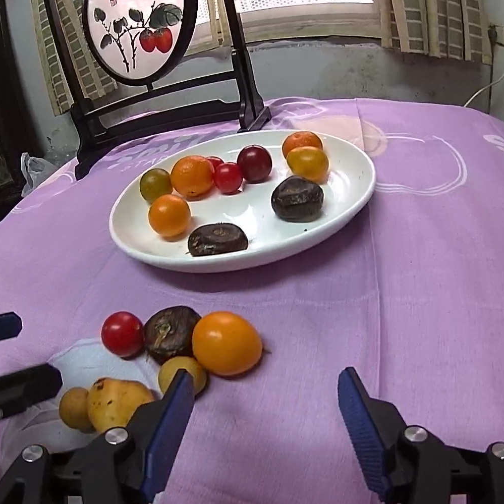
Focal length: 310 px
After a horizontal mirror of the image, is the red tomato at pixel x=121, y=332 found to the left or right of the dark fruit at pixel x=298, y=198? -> right
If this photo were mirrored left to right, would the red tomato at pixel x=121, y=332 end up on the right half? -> yes
